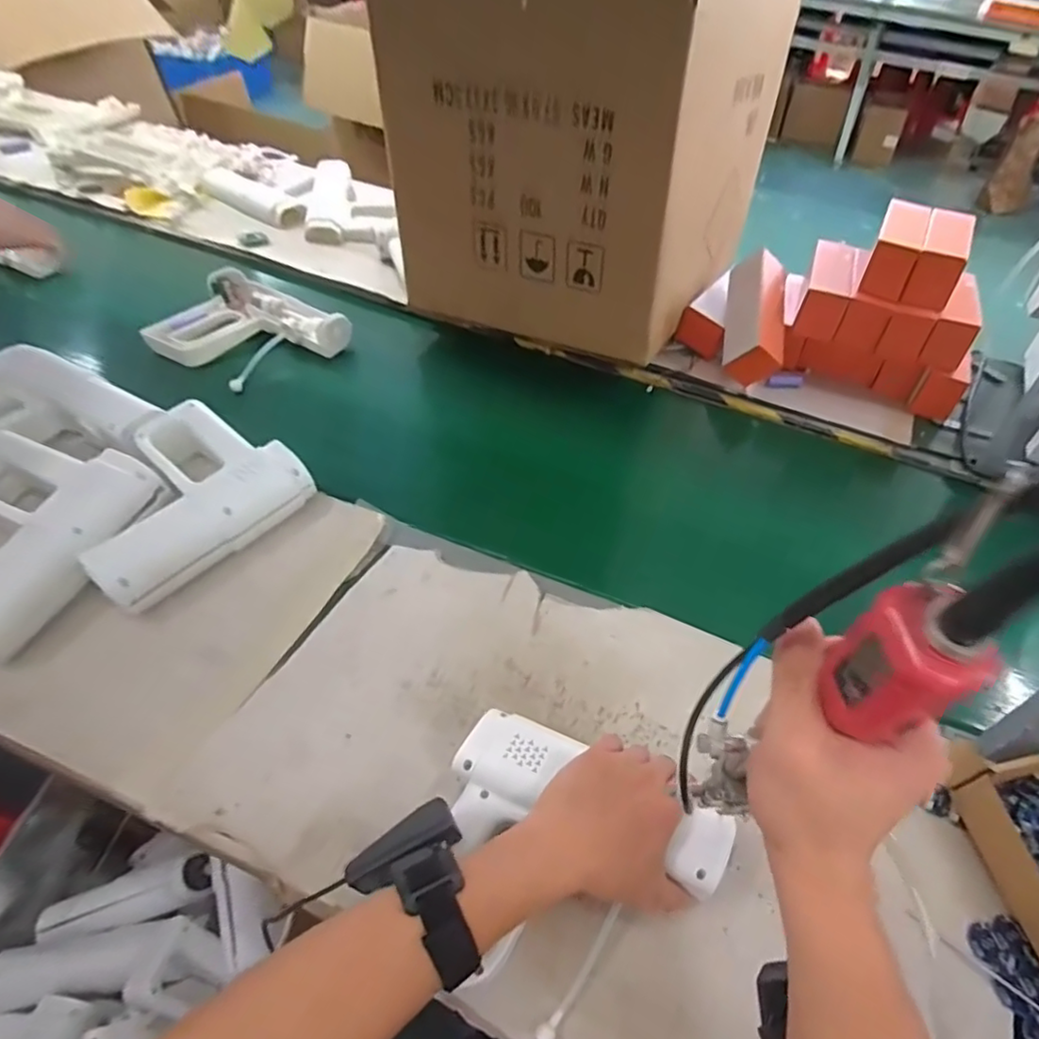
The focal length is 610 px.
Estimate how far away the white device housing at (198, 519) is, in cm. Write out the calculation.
Edges: (86, 573), (283, 443)
True span ≈ 24.2 cm
Span in pixels = √((283 − 86)² + (573 − 443)²) = 236 px
Distance from the camera = focal length × true span / span in pixels = 610 × 24.2 / 236 = 62.6 cm
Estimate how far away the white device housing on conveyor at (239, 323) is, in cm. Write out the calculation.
Edges: (140, 332), (352, 325)
True span ≈ 29.5 cm
Span in pixels = √((352 − 140)² + (332 − 325)²) = 212 px
Distance from the camera = focal length × true span / span in pixels = 610 × 29.5 / 212 = 84.9 cm
